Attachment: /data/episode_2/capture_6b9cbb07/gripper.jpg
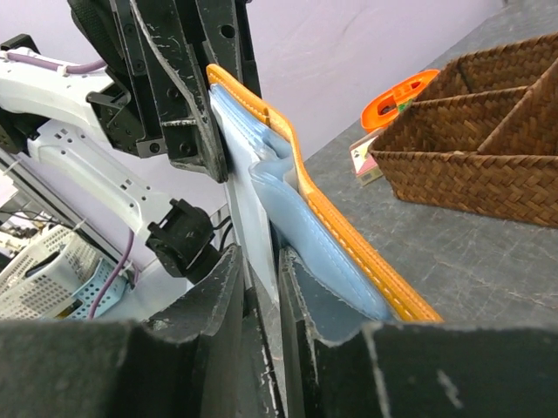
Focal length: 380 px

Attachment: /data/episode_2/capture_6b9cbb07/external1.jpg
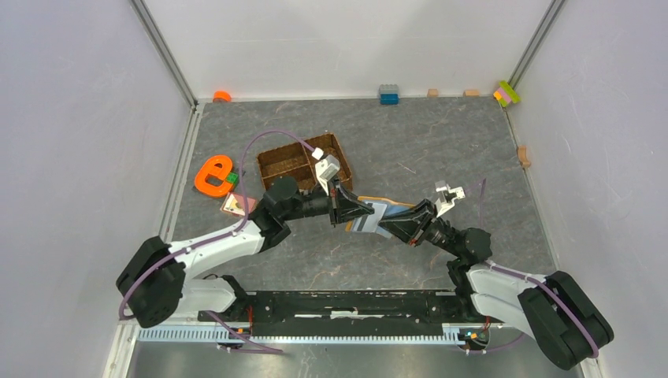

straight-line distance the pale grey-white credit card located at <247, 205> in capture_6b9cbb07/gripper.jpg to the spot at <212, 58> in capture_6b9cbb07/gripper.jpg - 0.078 m
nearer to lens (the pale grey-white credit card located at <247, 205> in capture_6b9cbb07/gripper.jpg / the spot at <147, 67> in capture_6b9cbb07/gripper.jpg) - the pale grey-white credit card located at <247, 205> in capture_6b9cbb07/gripper.jpg
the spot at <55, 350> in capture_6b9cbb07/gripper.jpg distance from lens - 0.032 m
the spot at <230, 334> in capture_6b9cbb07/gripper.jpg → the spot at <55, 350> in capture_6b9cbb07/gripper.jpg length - 0.062 m
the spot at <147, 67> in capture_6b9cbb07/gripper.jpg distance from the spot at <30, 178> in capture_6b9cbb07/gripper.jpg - 0.695 m
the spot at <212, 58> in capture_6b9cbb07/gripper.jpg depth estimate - 0.177 m
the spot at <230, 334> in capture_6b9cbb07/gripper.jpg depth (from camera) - 0.091 m
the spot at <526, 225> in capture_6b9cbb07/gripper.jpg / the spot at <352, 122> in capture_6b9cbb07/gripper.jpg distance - 0.545 m
